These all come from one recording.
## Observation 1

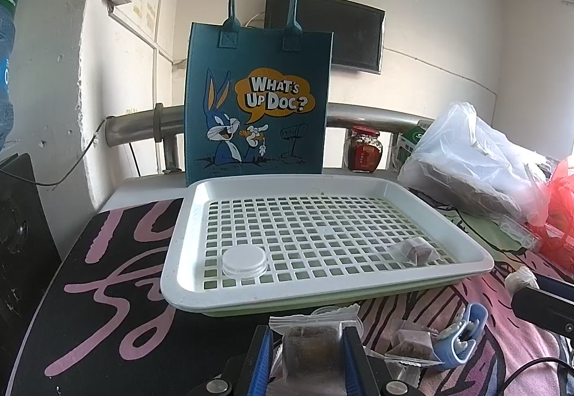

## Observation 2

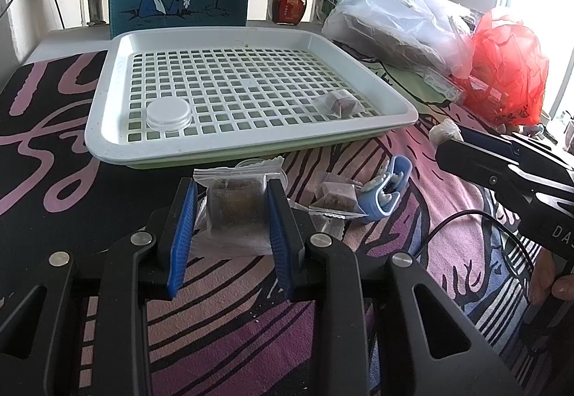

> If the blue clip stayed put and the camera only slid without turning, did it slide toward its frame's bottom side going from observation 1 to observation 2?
Yes.
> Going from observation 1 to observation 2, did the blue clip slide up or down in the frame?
Up.
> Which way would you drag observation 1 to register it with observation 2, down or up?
Up.
